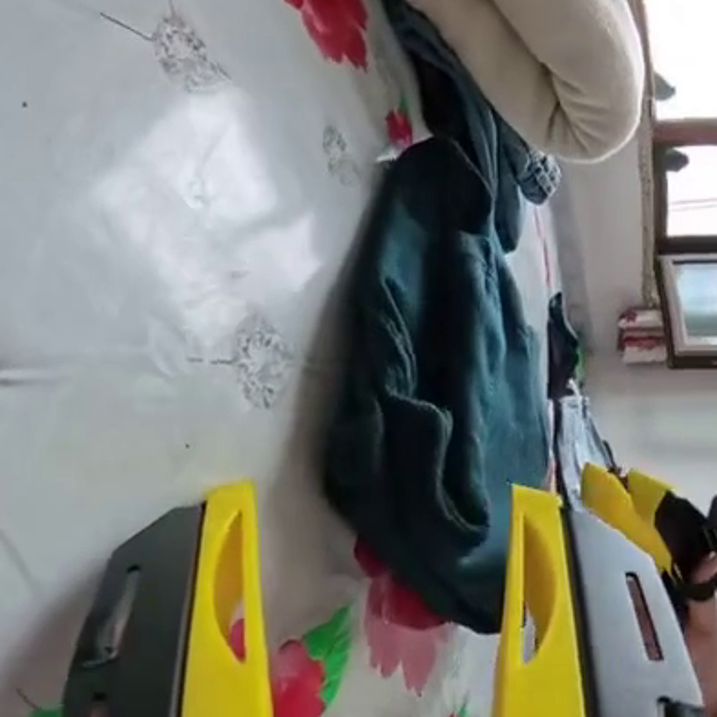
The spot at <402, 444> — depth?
23.2 cm, roughly.
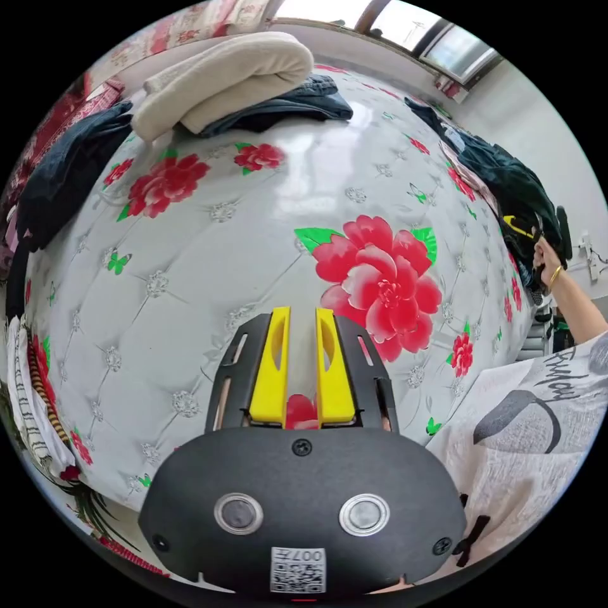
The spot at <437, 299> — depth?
23.8 cm, roughly.
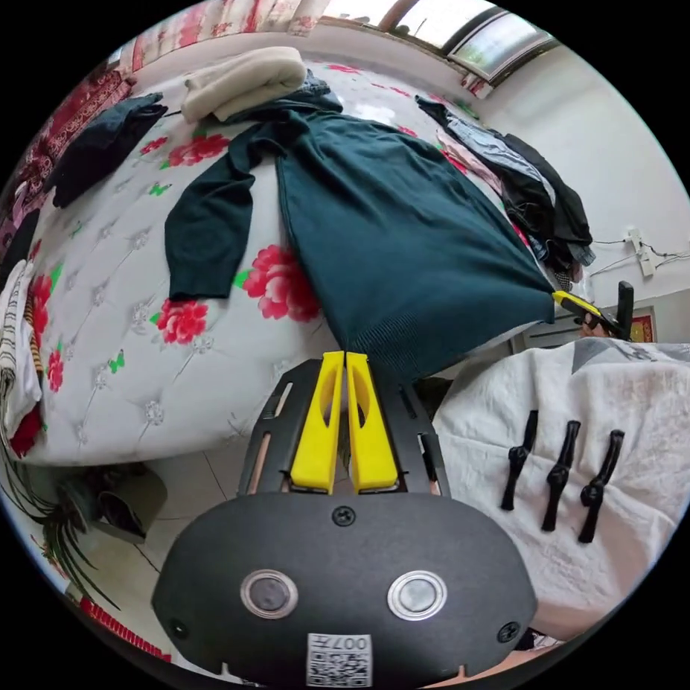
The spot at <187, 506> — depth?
71.4 cm, roughly.
